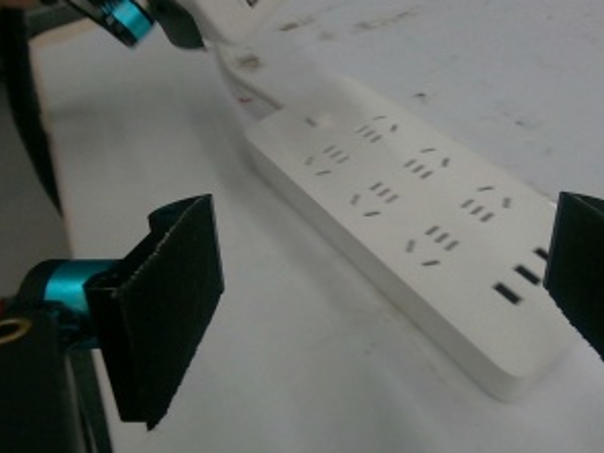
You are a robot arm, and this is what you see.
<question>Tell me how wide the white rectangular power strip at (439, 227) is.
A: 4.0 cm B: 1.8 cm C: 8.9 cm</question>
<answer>C</answer>
